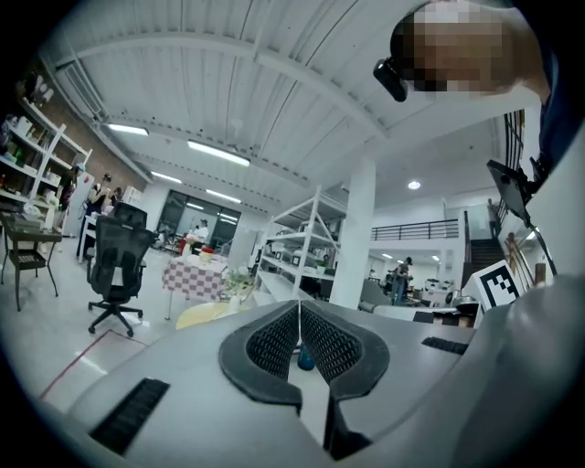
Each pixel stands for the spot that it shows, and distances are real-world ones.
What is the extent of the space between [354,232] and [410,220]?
6.00 metres

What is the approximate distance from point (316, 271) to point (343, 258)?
1.110 feet

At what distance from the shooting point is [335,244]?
1.61 m

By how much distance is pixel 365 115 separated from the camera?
1.15 meters

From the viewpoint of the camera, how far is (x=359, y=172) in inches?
65.71

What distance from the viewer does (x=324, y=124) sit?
1604 millimetres

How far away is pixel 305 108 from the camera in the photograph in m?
1.42

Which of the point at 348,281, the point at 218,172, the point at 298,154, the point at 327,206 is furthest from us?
the point at 218,172

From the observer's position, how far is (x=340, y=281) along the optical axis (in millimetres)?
1426

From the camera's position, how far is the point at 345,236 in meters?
1.58

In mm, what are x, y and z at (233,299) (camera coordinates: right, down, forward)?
(-385, 408, 758)

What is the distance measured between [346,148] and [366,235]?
55.77 inches

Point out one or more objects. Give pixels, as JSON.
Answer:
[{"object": "table", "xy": [206, 314]}]

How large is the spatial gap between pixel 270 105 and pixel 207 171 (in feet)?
10.25

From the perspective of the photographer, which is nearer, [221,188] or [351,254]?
[351,254]

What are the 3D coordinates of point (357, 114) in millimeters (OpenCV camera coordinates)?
(663, -1278, 1152)

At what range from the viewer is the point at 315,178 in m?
2.90

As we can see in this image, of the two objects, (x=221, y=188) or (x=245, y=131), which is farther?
(x=221, y=188)
